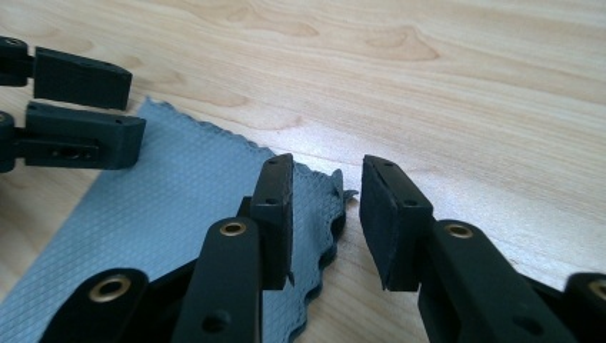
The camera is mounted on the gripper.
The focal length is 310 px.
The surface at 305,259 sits 0.115 m from the camera.
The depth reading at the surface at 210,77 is 0.177 m.
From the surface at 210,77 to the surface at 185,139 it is 0.049 m.
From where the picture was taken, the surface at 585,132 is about 0.126 m away.
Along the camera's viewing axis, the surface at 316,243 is 0.118 m out.
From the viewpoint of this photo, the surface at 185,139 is 0.147 m away.
